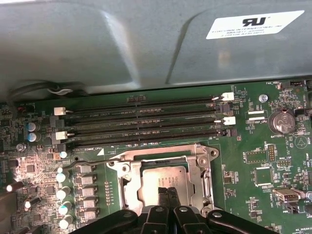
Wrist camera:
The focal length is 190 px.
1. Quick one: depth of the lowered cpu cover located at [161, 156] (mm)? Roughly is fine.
The camera is 175 millimetres from the lowered cpu cover located at [161, 156].
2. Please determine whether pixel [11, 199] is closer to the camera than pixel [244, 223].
No
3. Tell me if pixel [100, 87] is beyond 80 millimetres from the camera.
Yes
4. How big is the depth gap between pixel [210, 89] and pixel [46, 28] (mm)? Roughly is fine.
Looks like 109 millimetres.
